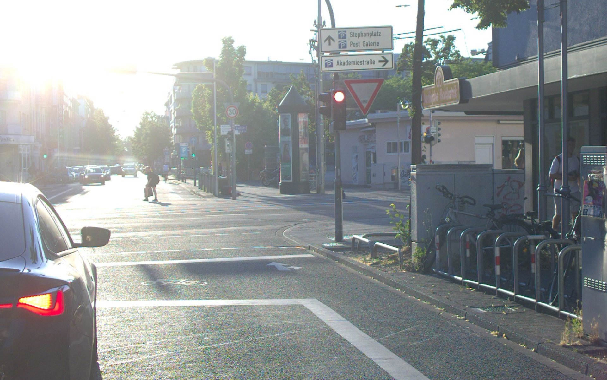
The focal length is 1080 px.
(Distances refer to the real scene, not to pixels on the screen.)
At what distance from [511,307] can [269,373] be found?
4043 mm

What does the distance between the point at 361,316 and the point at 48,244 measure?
6.36 m

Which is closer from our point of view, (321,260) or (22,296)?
(22,296)

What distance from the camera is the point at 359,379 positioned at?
800cm

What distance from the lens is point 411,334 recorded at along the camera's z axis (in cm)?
1029

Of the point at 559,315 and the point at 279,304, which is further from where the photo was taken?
the point at 279,304

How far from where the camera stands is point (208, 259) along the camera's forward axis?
18340mm

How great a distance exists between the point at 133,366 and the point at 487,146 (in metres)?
51.2

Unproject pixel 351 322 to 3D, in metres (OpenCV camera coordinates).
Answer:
(0.51, 1.37, 10.91)

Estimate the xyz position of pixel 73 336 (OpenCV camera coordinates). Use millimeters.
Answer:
(-1040, 682, 4942)

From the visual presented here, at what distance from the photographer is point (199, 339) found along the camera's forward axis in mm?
9806

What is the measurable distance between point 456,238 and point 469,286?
64 cm

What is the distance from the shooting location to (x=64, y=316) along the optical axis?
16.4ft

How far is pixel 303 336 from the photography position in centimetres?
1013

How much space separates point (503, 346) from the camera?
9.46m

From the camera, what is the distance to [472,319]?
11.2m

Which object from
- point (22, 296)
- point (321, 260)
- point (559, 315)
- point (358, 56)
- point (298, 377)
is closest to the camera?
point (22, 296)

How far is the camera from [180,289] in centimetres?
1385

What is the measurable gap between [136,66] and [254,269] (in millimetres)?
32285

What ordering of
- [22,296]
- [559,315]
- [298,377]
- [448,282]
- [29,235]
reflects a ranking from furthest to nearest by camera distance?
1. [448,282]
2. [559,315]
3. [298,377]
4. [29,235]
5. [22,296]

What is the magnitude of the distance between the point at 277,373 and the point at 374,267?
817 cm

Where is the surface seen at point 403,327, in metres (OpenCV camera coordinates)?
(1.00, 1.37, 10.61)

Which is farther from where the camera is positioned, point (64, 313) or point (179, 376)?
point (179, 376)
